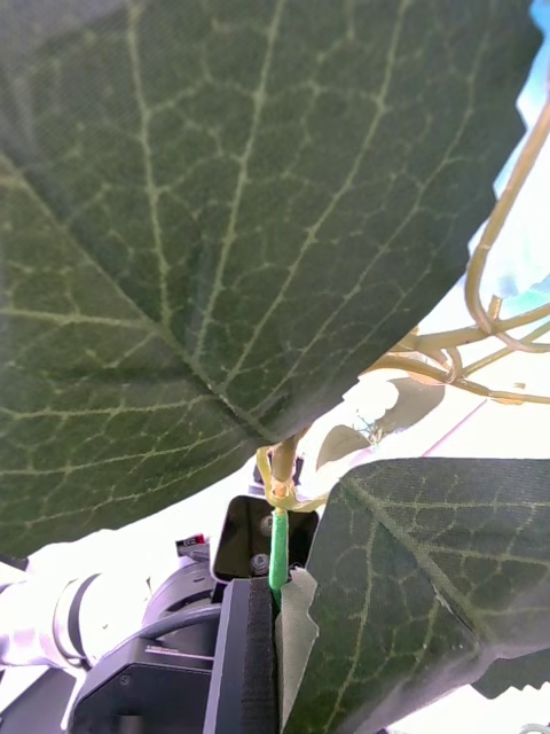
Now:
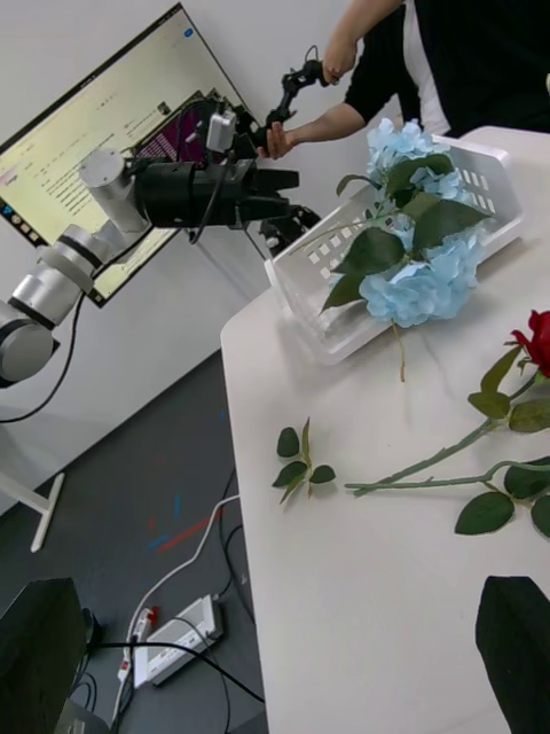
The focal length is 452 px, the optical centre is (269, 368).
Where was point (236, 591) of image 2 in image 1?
out of view
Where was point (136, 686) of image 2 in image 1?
out of view
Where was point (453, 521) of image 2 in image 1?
out of view
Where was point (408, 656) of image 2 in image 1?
out of view
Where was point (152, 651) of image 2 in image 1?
out of view
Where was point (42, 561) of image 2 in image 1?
out of view
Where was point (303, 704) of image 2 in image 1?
out of view
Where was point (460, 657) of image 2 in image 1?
out of view
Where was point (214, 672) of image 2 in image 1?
out of view
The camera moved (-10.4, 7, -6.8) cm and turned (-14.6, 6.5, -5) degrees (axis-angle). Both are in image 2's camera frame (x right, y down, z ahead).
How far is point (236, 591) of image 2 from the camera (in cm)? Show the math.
In image 1: out of view, so can't triangulate
Depth ≈ 154.7 cm
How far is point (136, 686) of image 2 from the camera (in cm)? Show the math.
In image 1: out of view, so can't triangulate
Depth ≈ 144.7 cm
